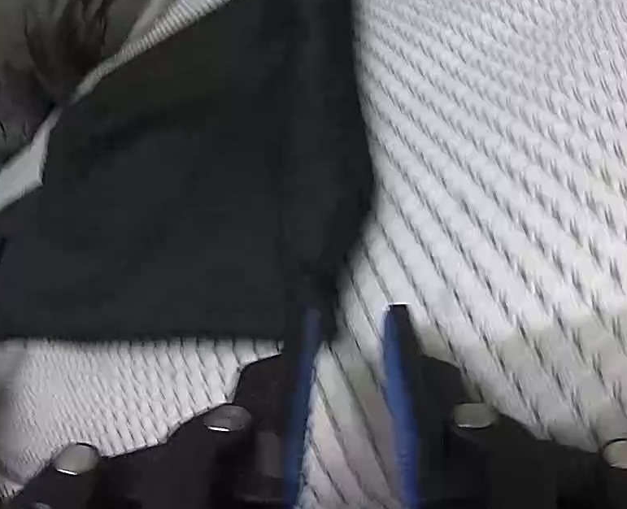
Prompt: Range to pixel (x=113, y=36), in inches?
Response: Its depth is about 26.9 in.

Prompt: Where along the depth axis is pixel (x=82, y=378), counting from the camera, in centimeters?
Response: That's 23.7 cm.

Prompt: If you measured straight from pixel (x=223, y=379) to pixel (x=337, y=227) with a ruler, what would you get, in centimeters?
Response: roughly 6.9 cm

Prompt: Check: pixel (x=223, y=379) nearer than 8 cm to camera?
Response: No.

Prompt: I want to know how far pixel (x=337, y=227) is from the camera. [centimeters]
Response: That's 16.4 cm.

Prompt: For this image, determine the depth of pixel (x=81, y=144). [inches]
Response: Roughly 12.6 in from the viewpoint.

